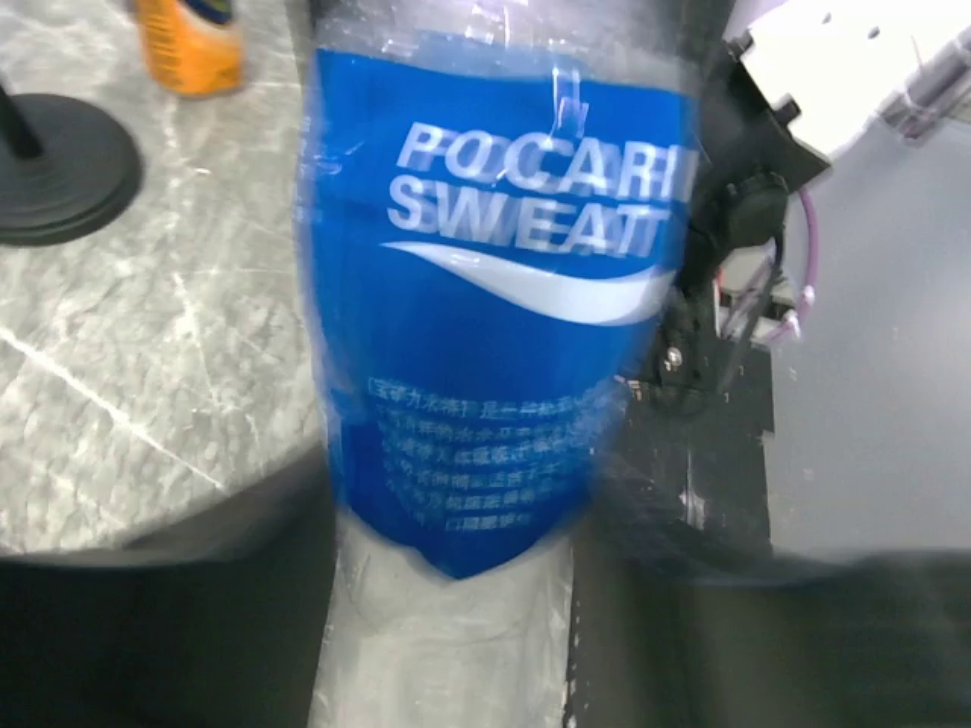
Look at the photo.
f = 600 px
How should I move, left or right, to get my gripper in line with the bottle at pixel (190, 37)?
Left.

